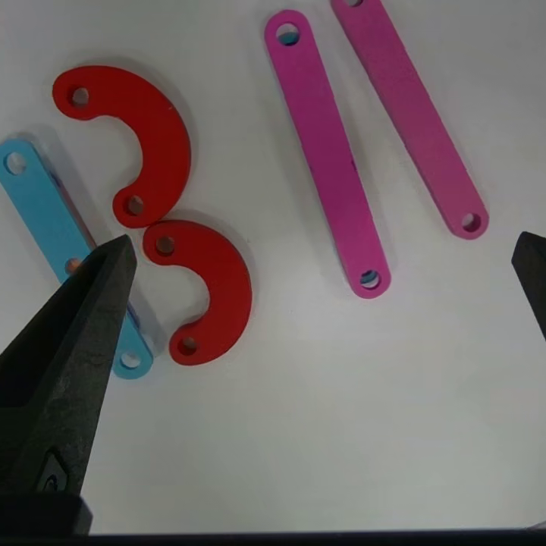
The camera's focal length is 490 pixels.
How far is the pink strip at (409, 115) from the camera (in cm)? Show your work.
True size ≈ 1.9 cm
Edges: (394, 124), (432, 103)
Apparent size = √((432 - 394)² + (124 - 103)²) = 43 px
Distance from the camera = focal length × true size / apparent size = 490 × 1.9 / 43 = 21.7 cm
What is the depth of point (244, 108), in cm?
21.7
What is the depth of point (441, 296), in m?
0.245
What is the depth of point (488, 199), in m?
0.234
